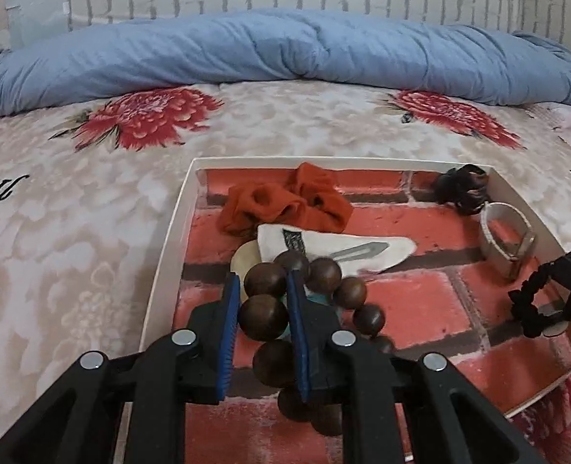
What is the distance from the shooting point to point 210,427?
0.413ft

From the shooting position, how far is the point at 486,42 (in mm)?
575

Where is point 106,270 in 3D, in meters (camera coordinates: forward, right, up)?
(0.191, -0.129, -0.030)

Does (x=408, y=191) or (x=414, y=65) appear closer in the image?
(x=408, y=191)

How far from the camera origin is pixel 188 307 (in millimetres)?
180

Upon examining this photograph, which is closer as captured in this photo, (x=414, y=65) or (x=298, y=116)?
(x=298, y=116)

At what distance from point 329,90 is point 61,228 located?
50.3 cm

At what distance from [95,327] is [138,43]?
1.896ft

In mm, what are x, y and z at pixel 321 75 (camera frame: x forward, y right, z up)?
(554, 79, 317)

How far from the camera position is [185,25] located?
1.643ft

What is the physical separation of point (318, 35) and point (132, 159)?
1.530 ft

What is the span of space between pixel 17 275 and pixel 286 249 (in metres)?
0.223

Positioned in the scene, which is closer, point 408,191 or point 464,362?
point 464,362

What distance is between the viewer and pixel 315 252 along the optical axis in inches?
7.00

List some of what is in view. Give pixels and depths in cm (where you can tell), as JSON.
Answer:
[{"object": "brown wooden bead bracelet", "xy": [265, 318]}, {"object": "orange scrunchie", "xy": [287, 203], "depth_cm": 18.4}, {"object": "metal clip", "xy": [336, 248], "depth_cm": 18.8}, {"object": "floral bedspread", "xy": [18, 238], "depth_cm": 20.4}, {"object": "brick-patterned tray", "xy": [175, 248], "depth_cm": 19.1}, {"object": "rolled blue quilt", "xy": [262, 52], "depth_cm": 51.4}]

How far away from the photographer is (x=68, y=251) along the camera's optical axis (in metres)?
0.200

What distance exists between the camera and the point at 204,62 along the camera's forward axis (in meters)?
0.505

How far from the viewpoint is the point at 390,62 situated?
0.541 meters
